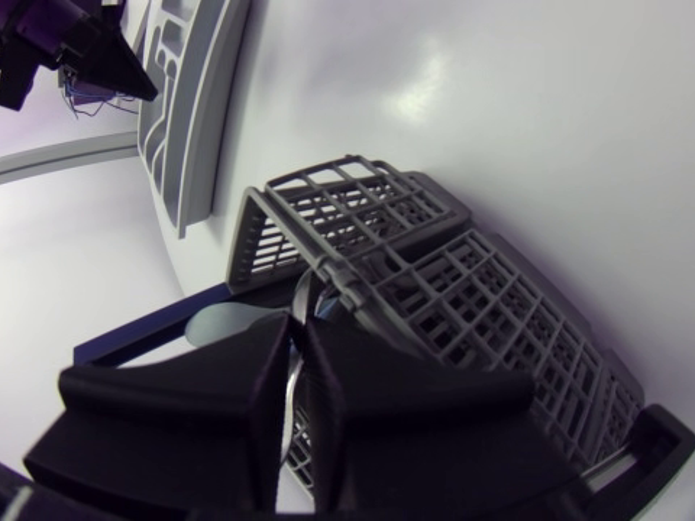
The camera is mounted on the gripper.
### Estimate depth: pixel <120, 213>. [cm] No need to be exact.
82

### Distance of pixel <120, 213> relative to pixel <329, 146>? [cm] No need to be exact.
88

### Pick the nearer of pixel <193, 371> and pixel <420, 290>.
pixel <193, 371>

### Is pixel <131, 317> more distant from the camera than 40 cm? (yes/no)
Yes

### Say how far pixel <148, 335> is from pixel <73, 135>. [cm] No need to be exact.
146

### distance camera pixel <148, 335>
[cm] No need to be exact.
13

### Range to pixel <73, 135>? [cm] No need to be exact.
96

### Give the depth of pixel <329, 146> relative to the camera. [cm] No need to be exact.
25

